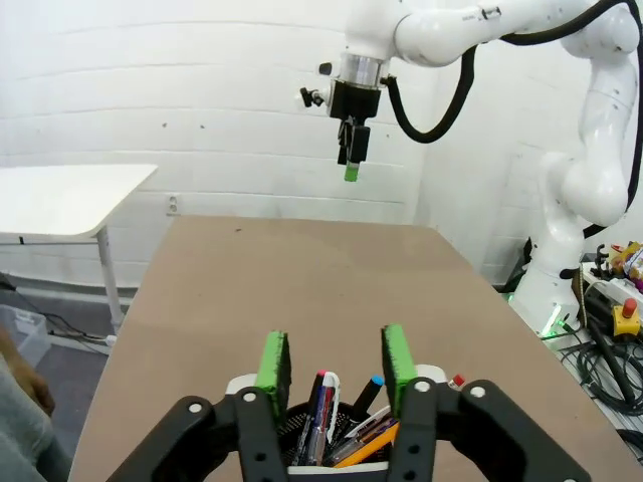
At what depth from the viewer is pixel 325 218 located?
1808mm

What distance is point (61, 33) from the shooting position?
1187mm

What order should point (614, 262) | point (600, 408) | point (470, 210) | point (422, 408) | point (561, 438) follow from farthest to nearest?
1. point (470, 210)
2. point (614, 262)
3. point (600, 408)
4. point (561, 438)
5. point (422, 408)

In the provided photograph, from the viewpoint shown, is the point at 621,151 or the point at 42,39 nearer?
the point at 621,151

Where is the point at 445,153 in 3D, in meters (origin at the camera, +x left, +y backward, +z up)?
(-0.624, -1.716, 0.465)

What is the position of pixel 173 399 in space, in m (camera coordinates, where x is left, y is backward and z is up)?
(0.149, -0.325, -0.155)

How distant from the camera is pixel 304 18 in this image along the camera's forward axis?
1.375 m

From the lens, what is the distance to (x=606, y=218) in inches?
20.44

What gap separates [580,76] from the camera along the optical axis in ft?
5.262

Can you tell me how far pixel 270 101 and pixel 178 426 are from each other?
5.260ft

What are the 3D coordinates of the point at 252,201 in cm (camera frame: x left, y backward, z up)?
(32.8, -172.0, 21.3)

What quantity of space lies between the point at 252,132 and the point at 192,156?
30.3 centimetres

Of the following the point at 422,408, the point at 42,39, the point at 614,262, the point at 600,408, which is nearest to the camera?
the point at 422,408

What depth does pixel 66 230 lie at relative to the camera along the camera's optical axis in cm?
61.0

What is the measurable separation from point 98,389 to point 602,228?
87.5 cm

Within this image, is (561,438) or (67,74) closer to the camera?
(561,438)

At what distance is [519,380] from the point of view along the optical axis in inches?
15.51

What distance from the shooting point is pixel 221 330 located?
0.433 m

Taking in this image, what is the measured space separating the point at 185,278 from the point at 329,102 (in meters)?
0.370

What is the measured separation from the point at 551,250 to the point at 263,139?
129.6 centimetres

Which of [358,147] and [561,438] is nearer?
[561,438]

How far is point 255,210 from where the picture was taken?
1.744 metres

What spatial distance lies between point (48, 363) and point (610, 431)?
1.979 m
